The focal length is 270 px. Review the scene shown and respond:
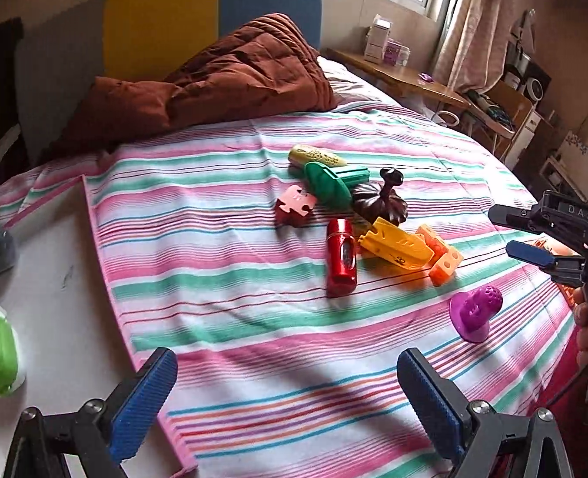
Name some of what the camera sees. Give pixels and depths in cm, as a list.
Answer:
- white tray (68, 297): 16.4 cm
- red cylinder (342, 257): 21.5 cm
- brown quilt (220, 82): 34.8 cm

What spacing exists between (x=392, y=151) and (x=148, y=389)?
17.73 inches

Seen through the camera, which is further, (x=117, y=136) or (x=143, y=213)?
(x=117, y=136)

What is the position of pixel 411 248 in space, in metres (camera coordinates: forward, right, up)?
(0.231, 0.109, -0.007)

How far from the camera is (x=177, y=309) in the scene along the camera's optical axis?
17.5cm

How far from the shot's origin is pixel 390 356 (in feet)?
0.600

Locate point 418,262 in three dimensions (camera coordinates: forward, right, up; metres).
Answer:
(0.231, 0.117, -0.020)

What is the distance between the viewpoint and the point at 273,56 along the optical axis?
0.441 metres

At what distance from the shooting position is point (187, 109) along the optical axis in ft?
1.104

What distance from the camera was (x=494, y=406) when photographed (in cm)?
15.5

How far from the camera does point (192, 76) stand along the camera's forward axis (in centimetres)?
42.5

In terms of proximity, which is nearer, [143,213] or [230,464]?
[230,464]

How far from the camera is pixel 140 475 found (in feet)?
0.312

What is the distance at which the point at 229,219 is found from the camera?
251 mm

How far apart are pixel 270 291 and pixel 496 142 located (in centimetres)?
210.9

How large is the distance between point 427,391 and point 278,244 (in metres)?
0.184

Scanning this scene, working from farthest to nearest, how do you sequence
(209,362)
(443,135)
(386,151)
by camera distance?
1. (443,135)
2. (386,151)
3. (209,362)

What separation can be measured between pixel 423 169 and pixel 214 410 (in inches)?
16.83
